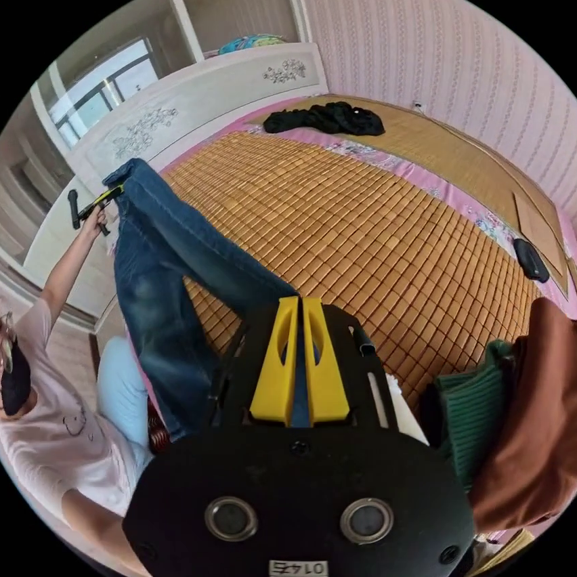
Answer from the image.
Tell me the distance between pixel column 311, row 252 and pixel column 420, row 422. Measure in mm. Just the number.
388

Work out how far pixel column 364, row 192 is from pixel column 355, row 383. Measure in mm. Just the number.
533

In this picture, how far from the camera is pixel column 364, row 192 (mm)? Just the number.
465

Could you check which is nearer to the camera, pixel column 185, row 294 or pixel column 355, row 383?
pixel column 355, row 383

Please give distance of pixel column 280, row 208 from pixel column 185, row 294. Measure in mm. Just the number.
329

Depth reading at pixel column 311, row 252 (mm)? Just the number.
411

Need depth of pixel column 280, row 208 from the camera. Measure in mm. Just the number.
499

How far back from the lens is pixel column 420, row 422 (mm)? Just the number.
212

